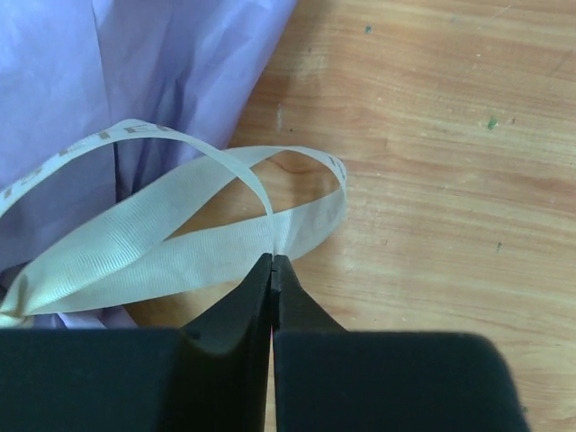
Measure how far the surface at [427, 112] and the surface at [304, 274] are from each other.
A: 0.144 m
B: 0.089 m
B

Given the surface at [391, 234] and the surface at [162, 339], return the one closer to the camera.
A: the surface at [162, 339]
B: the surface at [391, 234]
A

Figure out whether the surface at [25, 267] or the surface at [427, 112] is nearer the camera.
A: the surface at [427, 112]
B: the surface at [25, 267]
B

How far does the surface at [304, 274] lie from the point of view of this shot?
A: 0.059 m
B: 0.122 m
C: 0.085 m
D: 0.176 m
D

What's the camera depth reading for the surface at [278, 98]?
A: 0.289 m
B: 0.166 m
B

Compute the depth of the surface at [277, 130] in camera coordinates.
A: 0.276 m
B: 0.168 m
B

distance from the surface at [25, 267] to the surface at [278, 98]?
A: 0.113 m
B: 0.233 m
A

